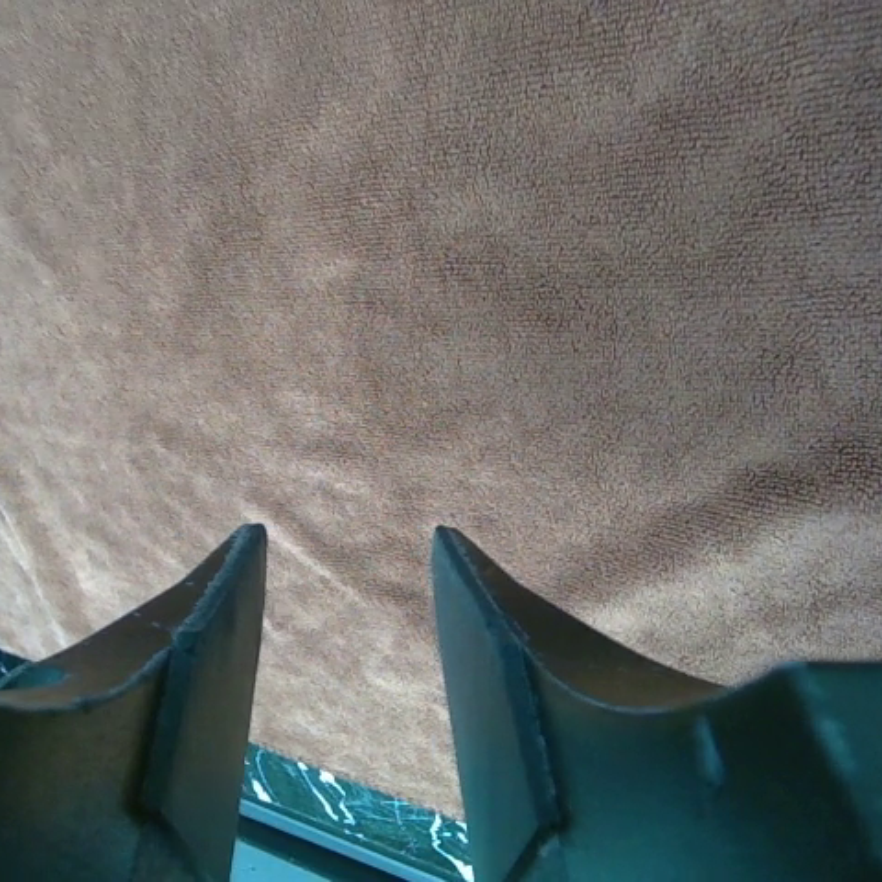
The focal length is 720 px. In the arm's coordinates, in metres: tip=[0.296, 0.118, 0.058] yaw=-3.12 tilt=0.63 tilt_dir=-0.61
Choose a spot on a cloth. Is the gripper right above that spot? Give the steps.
Cloth: at (561, 280)
Where the gripper would land: (443, 444)
Offset right in the picture: about 0.025 m
Offset up in the picture: about 0.046 m
Picture right, in the arm's axes = (cos(yaw), sin(yaw)) = (cos(-3.12), sin(-3.12)) = (-1.000, -0.022)
Picture up, in the arm's axes = (-sin(yaw), cos(yaw)) = (0.022, -1.000)
Move = offset right * picture right + offset up * picture up = 0.025 * (-1.000, -0.022) + 0.046 * (0.022, -1.000) = (-0.024, -0.047) m
Target = tip + move = (0.296, 0.118) + (-0.024, -0.047) = (0.272, 0.071) m
Distance to move = sqrt((-0.024)^2 + (-0.047)^2) = 0.053 m
Lined up (within 0.02 m)? 0.053 >= 0.02, so no
